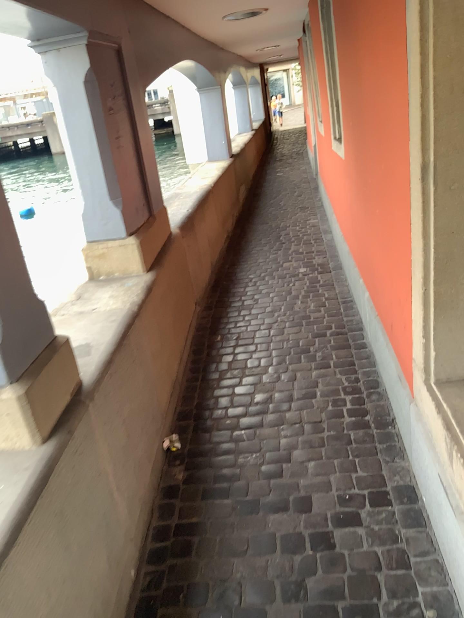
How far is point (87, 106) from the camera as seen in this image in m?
2.39

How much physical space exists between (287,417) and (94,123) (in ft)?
5.48

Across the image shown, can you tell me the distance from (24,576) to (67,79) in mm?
2011

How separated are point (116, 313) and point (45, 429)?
0.82 m

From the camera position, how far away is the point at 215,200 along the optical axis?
4836 millimetres

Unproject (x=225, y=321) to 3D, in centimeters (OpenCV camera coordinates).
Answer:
(-4, 13, 359)

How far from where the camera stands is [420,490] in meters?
1.76

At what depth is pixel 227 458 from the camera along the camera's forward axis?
2270 millimetres

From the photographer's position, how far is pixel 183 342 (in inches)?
124

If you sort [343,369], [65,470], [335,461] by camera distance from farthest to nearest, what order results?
[343,369], [335,461], [65,470]

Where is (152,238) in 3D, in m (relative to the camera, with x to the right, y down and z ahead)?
(-0.46, -0.37, 3.06)

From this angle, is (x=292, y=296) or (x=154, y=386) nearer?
(x=154, y=386)

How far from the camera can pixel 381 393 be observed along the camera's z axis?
2.51m

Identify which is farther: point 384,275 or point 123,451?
point 384,275

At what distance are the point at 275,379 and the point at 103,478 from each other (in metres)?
1.33

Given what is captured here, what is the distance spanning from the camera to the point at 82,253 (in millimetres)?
2693

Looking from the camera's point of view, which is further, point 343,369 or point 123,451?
point 343,369

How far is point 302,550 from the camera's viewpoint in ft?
5.79

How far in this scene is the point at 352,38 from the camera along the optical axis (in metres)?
2.30

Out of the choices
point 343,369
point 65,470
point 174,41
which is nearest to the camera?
point 65,470

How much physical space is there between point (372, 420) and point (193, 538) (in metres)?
0.96

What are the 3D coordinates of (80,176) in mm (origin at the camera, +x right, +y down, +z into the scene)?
(-735, -614, 2514)

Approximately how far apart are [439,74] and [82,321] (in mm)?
1560
